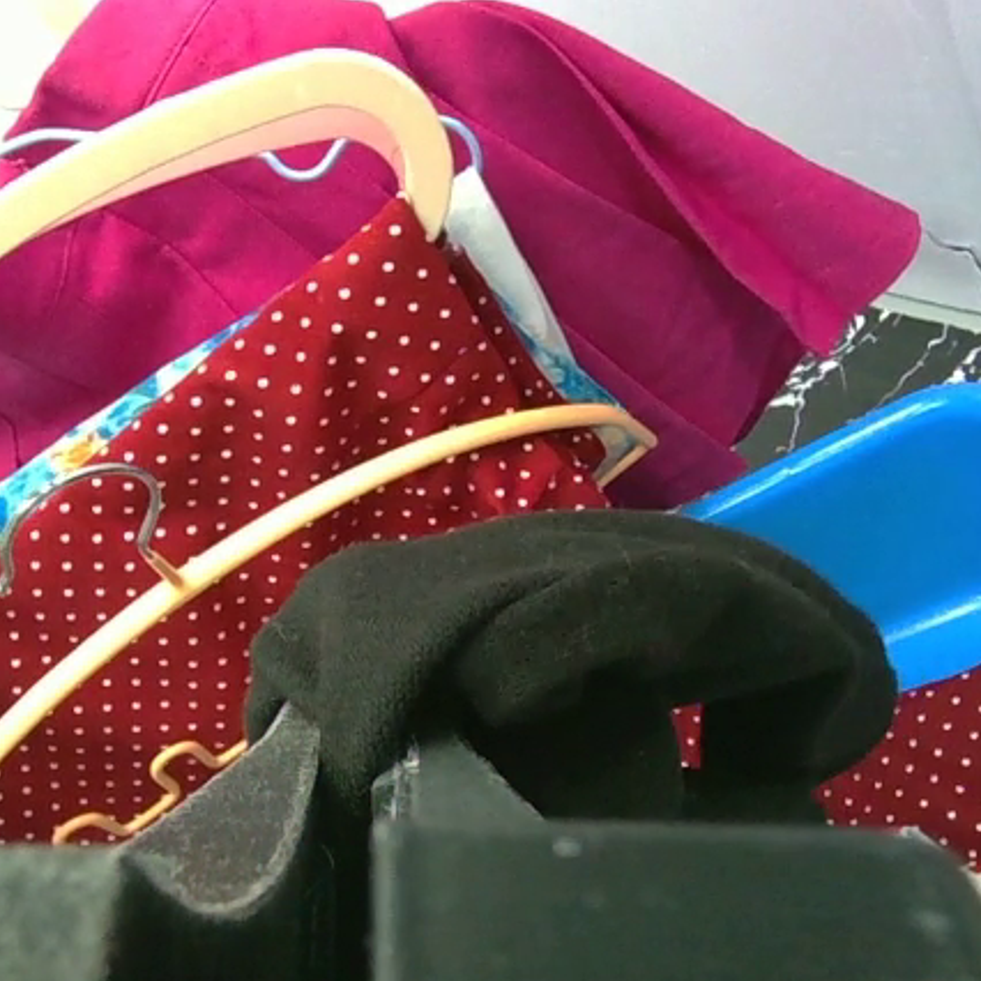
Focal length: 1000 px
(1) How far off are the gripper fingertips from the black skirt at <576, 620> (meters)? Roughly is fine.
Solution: 0.05 m
